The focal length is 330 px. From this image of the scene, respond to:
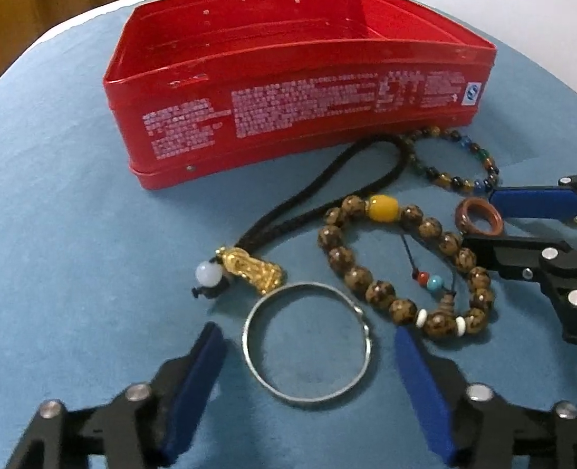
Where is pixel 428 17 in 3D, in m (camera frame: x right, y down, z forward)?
(0.118, -0.195, 0.219)

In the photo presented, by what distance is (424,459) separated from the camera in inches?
3.40

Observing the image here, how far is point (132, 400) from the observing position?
0.220 feet

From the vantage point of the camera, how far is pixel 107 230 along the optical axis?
152 millimetres

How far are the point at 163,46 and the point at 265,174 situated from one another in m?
0.239

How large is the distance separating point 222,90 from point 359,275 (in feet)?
0.340

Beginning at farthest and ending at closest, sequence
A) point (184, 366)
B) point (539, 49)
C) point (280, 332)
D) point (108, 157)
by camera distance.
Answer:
point (539, 49) > point (108, 157) > point (280, 332) > point (184, 366)

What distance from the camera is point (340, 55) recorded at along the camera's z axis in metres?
0.143

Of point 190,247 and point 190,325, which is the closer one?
point 190,325

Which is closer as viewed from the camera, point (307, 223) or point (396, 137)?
point (307, 223)

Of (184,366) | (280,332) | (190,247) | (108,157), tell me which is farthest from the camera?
(108,157)

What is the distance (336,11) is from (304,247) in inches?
12.79

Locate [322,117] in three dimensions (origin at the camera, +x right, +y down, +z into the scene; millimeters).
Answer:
(18, -65, 171)

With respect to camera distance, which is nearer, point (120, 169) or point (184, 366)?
point (184, 366)

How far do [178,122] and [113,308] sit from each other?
3.58 inches

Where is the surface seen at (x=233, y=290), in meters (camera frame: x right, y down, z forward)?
(-0.023, 0.023, 0.131)

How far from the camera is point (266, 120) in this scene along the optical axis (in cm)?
16.1

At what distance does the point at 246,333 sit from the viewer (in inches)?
4.56

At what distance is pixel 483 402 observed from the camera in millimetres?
60

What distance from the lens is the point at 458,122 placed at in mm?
206

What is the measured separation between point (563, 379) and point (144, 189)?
23.6 centimetres

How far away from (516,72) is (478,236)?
374 mm

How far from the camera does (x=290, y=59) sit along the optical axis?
138mm
